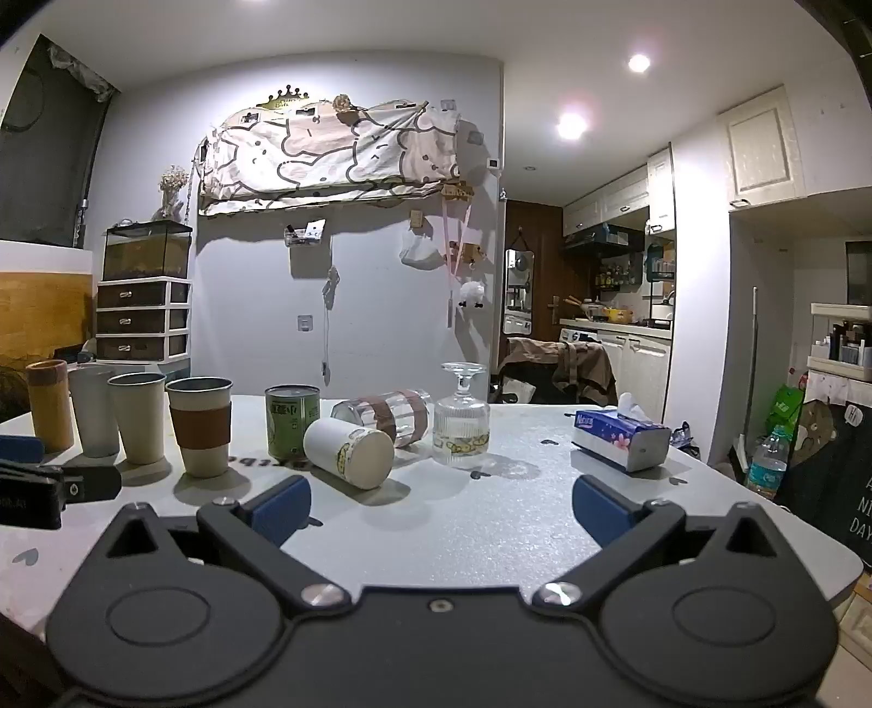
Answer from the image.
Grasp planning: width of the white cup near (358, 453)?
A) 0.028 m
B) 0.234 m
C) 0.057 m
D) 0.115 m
C
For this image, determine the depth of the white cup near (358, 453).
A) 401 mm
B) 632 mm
A
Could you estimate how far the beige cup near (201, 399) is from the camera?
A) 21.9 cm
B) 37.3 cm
B
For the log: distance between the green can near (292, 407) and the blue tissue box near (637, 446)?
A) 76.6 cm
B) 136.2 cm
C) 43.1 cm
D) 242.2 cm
C
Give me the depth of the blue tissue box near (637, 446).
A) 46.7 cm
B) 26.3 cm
A
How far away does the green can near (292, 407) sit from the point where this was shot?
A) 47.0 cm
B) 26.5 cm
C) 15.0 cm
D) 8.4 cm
A
